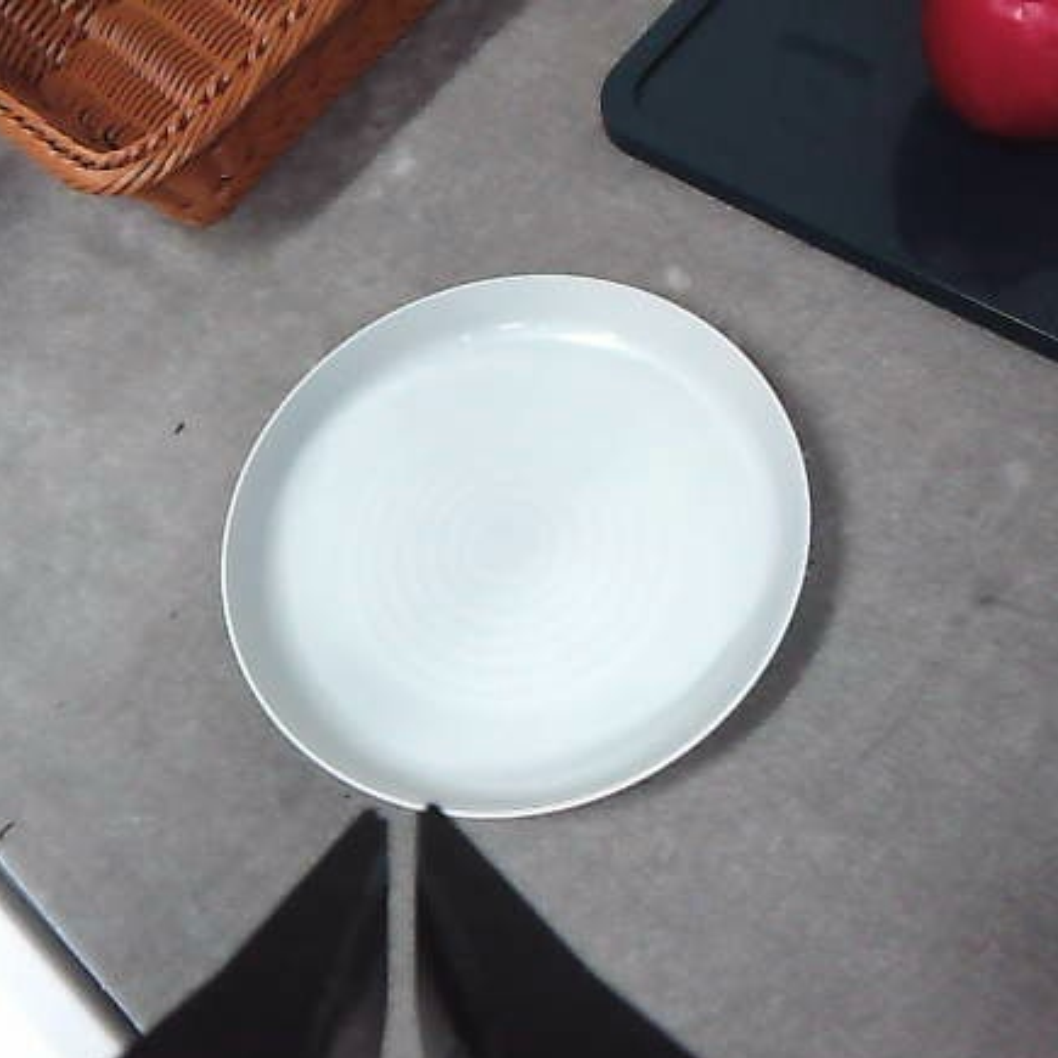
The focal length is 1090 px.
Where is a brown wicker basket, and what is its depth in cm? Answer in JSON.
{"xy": [115, 103], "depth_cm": 48.6}
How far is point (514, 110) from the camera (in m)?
0.429
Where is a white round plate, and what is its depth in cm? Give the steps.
Location: (514, 558)
Endpoints: (307, 754), (723, 338)
Size in the image = √((723 - 307)² + (754 - 338)²) = 588 px
Physical size ≈ 18.4 cm
Distance from the camera = focal length × physical size / size in the image = 1090 × 18.4 / 588 = 34.1 cm
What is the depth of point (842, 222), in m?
0.361
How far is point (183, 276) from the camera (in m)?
0.446
